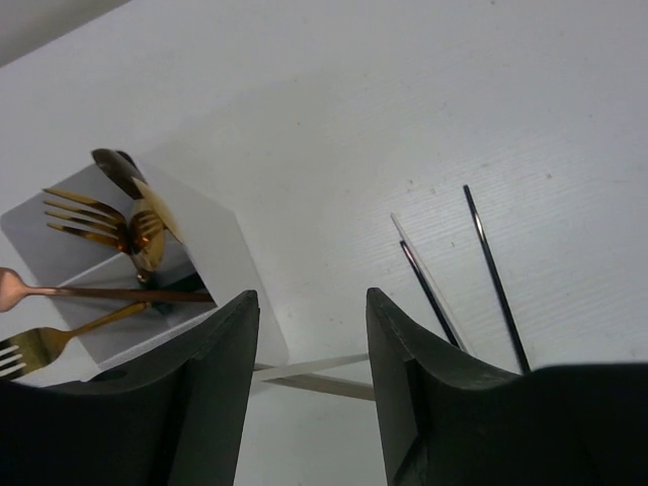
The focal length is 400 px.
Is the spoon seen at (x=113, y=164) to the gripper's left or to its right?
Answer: Left
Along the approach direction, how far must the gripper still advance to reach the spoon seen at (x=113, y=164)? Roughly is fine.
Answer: 80 millimetres
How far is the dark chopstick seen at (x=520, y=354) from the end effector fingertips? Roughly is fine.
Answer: 206 millimetres
